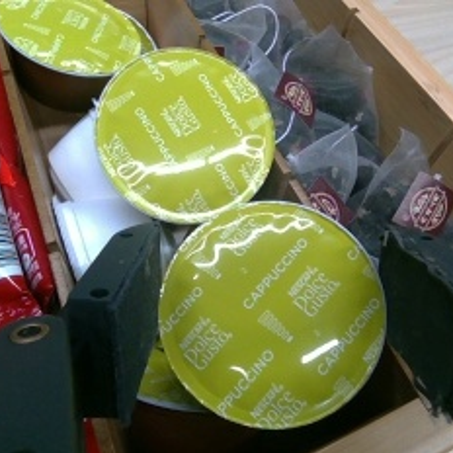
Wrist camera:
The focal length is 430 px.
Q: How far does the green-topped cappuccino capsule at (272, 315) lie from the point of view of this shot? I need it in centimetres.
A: About 8 cm
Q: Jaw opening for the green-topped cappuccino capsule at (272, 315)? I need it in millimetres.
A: About 45 mm
